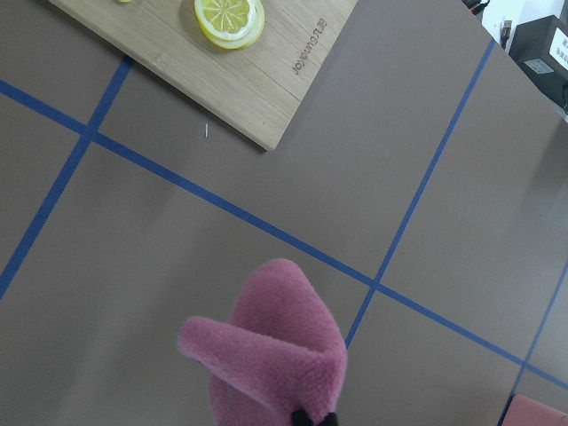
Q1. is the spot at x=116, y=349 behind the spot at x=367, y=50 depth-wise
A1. no

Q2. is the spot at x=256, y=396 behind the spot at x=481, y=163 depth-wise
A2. no

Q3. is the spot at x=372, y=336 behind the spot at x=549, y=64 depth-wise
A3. no

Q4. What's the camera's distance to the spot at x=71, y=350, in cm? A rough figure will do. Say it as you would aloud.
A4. forty centimetres

